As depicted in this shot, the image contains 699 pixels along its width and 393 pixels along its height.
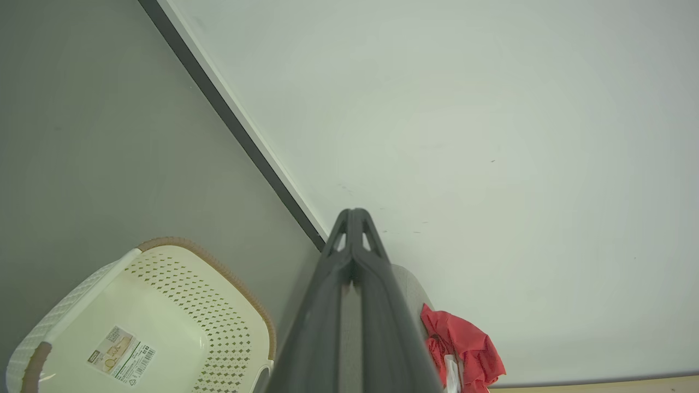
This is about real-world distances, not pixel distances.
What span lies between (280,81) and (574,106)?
63.0 centimetres

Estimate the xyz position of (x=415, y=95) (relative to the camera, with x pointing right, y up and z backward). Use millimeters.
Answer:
(138, 242, -565)

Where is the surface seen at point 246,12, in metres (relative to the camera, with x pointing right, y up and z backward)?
(-0.205, 0.378, -0.497)

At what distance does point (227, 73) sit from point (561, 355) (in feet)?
5.464

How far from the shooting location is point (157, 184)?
494 mm

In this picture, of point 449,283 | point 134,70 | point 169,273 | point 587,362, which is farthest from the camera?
point 587,362

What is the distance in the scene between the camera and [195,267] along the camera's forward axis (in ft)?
1.231

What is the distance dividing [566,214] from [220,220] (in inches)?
35.11

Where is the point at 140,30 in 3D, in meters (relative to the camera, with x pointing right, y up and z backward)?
(-0.436, 0.366, -0.515)

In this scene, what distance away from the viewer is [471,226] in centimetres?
76.6

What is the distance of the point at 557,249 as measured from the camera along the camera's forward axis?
77.8 centimetres

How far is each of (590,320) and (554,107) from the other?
89.5 cm

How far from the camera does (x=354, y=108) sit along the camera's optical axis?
0.592m

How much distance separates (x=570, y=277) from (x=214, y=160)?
1122mm

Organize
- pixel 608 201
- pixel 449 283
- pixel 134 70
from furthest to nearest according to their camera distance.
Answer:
pixel 449 283 > pixel 608 201 > pixel 134 70

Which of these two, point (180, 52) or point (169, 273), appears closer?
point (169, 273)

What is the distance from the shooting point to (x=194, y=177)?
57.1cm

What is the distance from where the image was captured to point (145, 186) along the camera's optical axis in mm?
473

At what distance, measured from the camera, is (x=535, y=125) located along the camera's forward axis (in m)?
0.576

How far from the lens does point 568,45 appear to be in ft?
1.562

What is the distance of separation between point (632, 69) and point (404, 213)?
561mm

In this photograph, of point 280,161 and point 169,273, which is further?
point 280,161
